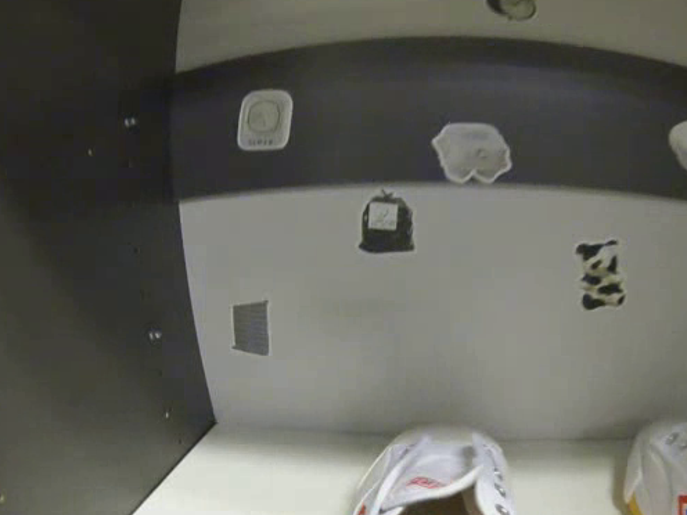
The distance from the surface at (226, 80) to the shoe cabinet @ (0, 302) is 20.1 cm.
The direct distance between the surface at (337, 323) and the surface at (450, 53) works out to 21.1 cm.
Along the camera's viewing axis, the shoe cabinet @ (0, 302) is 15.3 cm out.
